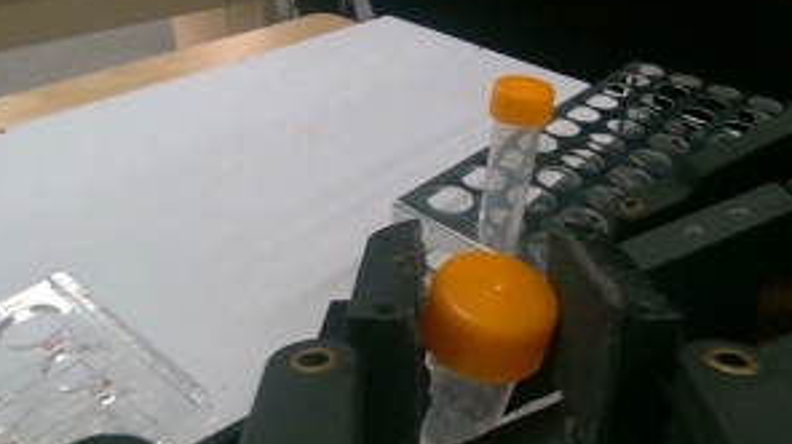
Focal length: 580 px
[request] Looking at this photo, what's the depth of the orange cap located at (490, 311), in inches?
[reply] 3.6 in.
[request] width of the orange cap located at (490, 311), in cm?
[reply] 2.0 cm.
